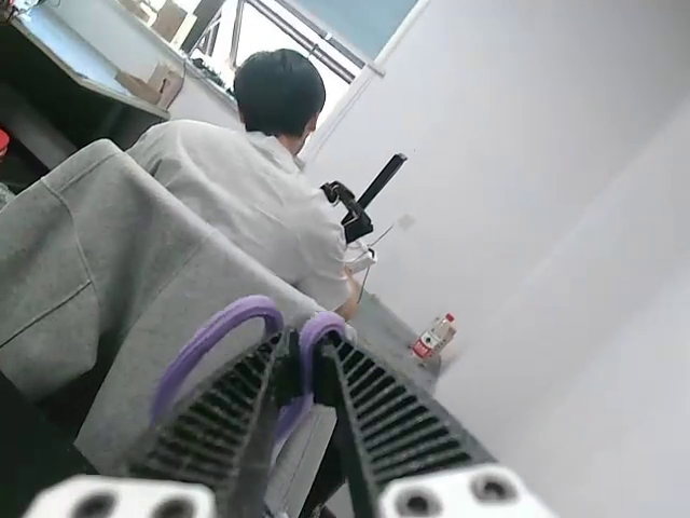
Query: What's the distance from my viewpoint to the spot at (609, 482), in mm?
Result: I'd say 1036 millimeters.
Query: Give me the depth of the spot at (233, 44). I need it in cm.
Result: Estimated at 221.5 centimeters.
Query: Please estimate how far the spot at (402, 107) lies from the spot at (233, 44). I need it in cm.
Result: roughly 85.3 centimeters
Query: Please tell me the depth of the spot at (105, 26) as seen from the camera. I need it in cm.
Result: Around 232.4 centimeters.
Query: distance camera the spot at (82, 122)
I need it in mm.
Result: It's roughly 2204 millimeters from the lens.
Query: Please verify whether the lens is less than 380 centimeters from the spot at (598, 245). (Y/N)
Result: Y.
